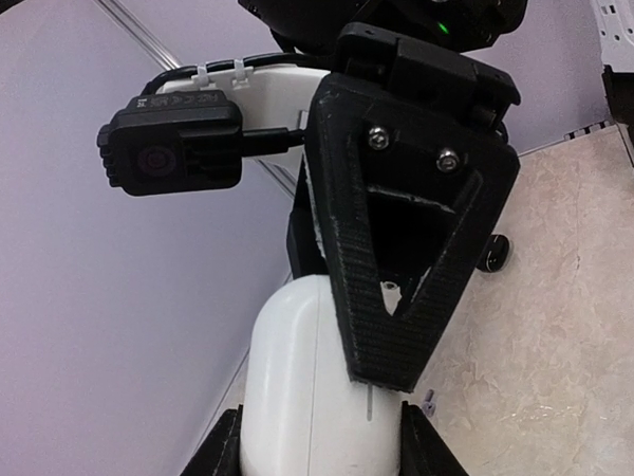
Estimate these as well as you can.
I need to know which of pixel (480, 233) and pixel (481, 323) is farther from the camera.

Looks like pixel (481, 323).

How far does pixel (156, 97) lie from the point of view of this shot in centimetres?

12.5 cm from the camera.

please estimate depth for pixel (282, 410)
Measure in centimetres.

That's 7.5 cm.

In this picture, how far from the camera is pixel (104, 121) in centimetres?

66.6 cm.

